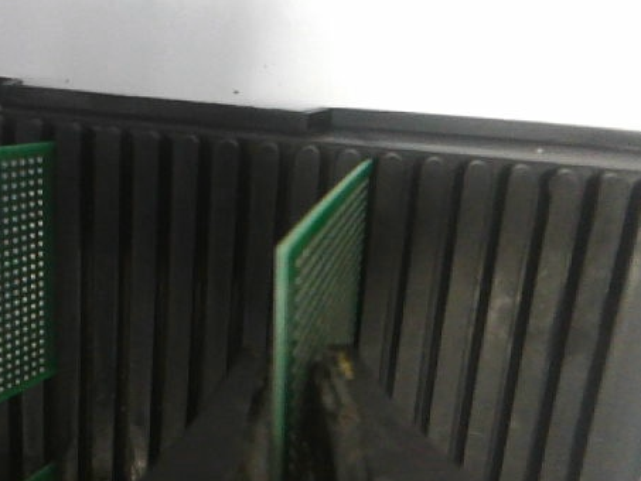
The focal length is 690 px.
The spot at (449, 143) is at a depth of 17.3 cm.
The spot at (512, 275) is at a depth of 16.1 cm.
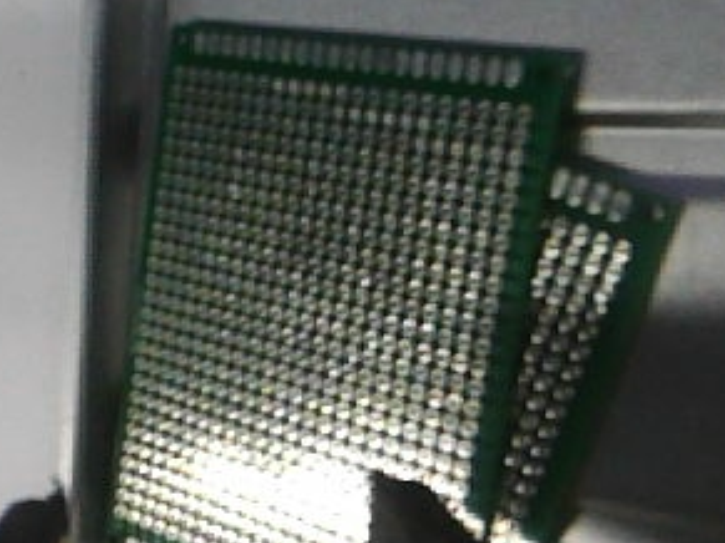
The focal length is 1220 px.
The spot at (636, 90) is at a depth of 14.3 cm.
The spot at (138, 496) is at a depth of 18.0 cm.
